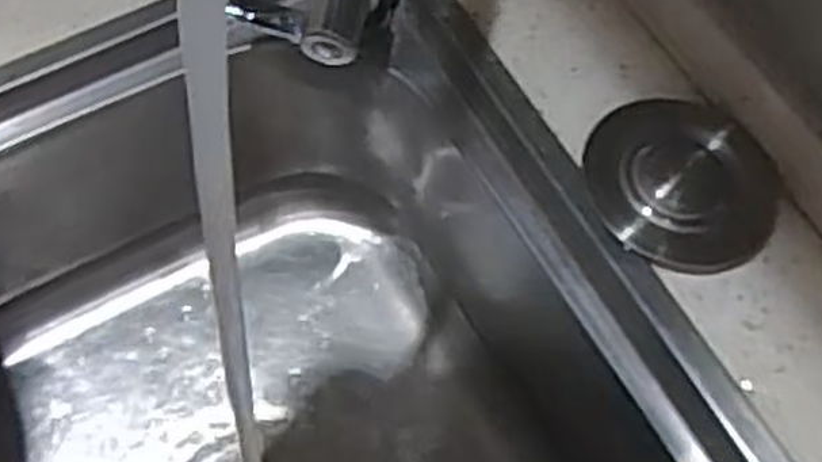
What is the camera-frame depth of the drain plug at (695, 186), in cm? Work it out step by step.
Opposite edges: (585, 185), (781, 185)
True size parallel to the image plane ≈ 9.0 cm
Apparent size = 781 - 585 = 196 px
Focal length ≈ 1040 px
Depth = focal length × true size / apparent size = 1040 × 9.0 / 196 = 47.8 cm
